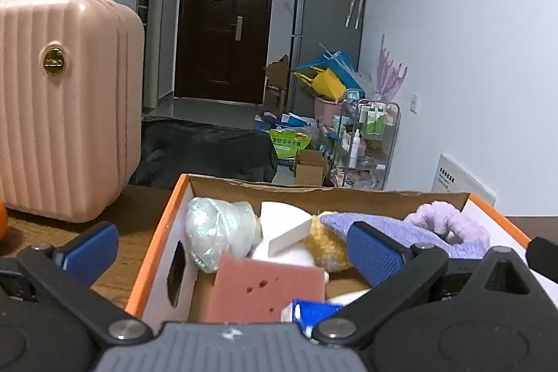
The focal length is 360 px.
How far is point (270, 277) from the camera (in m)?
0.212
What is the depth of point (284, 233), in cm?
26.1
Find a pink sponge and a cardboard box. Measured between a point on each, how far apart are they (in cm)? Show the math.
Pink sponge: at (252, 291), depth ≈ 20.4 cm
Cardboard box: at (311, 167), depth ≈ 200.3 cm
Gap across the image ≈ 43.6 cm
Depth gap = 200.3 - 20.4 = 179.9 cm
Distance = √(gap across the image² + depth gap²) = √(43.6² + 179.9²) = 185.1 cm
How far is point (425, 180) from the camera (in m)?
1.400
